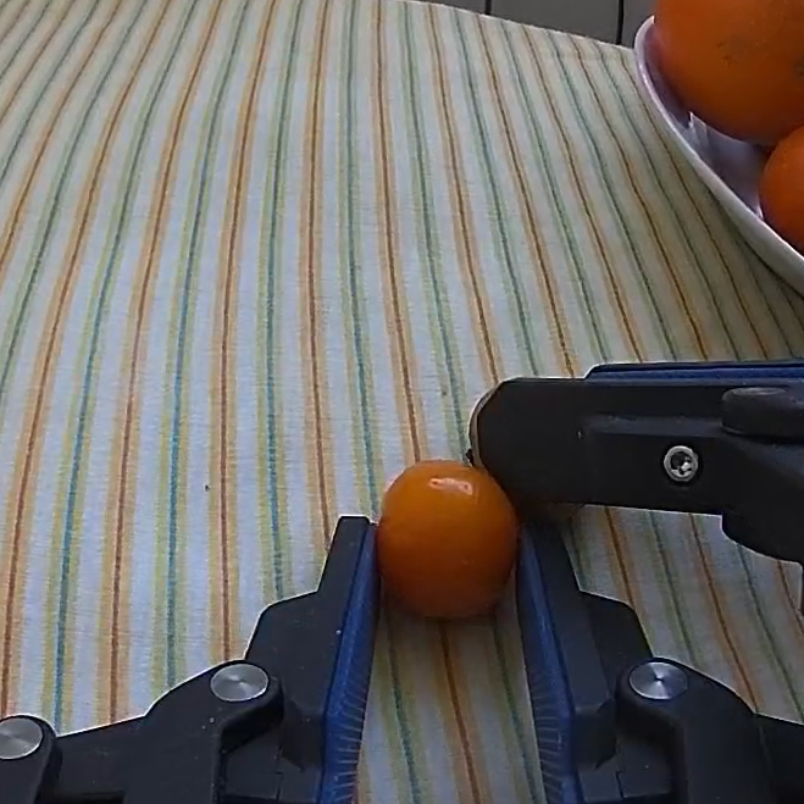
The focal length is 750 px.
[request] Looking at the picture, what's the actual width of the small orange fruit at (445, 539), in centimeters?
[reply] 2.1 centimetres
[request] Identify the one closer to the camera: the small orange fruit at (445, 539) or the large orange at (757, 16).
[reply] the small orange fruit
